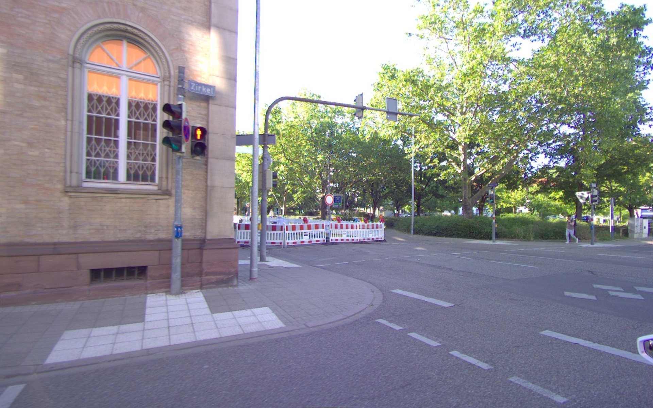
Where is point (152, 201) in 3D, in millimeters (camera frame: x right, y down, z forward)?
(-3198, -91, 6080)

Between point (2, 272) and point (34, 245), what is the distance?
51 centimetres

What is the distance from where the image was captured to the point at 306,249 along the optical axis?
13457 mm

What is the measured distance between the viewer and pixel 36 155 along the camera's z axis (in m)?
5.22

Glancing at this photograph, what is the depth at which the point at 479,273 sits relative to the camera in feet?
27.5

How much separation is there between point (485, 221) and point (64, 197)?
75.4ft

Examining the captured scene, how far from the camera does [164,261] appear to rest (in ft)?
20.0

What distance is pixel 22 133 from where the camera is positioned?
5.14m

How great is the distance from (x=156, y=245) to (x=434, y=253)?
31.6 feet

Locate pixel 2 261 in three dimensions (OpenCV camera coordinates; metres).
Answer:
(-4.81, 0.78, 4.93)

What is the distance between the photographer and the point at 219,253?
6535mm

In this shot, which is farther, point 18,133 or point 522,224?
point 522,224

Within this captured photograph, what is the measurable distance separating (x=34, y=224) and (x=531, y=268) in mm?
10867

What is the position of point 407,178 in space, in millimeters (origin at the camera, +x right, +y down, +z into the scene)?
(9872, -3375, 42202)

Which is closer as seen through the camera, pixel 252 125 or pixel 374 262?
pixel 252 125

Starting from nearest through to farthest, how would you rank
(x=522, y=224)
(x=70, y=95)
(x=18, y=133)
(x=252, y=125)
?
(x=18, y=133) → (x=70, y=95) → (x=252, y=125) → (x=522, y=224)

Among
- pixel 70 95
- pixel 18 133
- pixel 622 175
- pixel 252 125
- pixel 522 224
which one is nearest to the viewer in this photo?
pixel 18 133

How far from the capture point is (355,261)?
10.4 m

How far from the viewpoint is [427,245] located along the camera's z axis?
51.5 feet

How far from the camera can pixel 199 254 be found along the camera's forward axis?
20.9ft

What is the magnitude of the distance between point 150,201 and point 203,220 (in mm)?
982

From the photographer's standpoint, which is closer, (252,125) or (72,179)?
(72,179)

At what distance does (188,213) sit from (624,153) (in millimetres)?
31400
